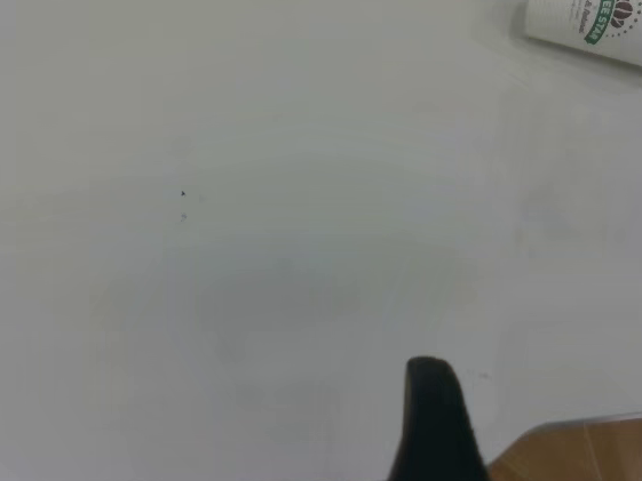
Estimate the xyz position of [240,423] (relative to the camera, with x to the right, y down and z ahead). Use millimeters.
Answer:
(-53, 122, 467)

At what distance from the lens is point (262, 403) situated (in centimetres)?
47.3

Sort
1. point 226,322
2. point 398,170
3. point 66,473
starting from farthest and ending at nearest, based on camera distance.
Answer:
point 398,170 → point 226,322 → point 66,473

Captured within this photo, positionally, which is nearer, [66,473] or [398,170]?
[66,473]

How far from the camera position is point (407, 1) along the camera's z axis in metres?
0.636

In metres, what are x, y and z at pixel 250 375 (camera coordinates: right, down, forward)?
(-0.049, 0.093, 0.482)

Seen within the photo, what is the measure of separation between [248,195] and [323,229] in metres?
0.065

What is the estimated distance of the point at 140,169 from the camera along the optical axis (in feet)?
1.826

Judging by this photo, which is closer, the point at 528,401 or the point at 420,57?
the point at 528,401

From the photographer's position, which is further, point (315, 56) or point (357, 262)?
point (315, 56)

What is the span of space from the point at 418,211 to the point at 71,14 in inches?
14.10

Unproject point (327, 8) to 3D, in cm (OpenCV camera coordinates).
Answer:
(0.6, -20.8, 63.3)

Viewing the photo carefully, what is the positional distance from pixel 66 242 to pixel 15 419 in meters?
0.133

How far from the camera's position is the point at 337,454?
458mm

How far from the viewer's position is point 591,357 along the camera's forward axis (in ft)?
1.599

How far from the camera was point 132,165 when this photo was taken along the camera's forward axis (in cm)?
55.9

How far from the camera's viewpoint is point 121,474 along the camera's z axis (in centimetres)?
45.3

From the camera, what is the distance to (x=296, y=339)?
1.619 feet

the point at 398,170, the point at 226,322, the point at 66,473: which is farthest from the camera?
the point at 398,170

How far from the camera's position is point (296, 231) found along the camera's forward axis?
0.532 metres

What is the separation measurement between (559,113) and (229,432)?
36.4 centimetres

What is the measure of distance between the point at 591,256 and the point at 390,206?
0.152 m

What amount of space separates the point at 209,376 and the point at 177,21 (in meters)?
0.327
